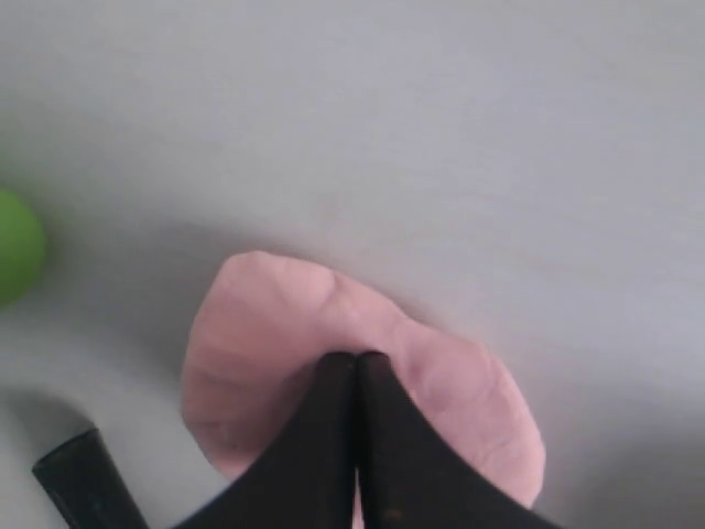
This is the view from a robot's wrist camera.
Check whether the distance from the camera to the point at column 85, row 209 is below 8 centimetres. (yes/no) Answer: No
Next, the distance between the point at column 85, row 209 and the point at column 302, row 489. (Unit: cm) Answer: 10.0 centimetres
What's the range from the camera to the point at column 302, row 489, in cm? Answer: 6.8 centimetres
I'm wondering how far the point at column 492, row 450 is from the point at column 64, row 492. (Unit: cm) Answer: 10.4 centimetres
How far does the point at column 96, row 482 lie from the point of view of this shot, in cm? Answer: 13.7 centimetres
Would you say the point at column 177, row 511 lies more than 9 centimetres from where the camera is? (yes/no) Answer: Yes
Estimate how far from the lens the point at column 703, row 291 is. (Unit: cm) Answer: 12.8 centimetres
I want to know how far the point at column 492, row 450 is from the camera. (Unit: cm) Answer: 11.8 centimetres
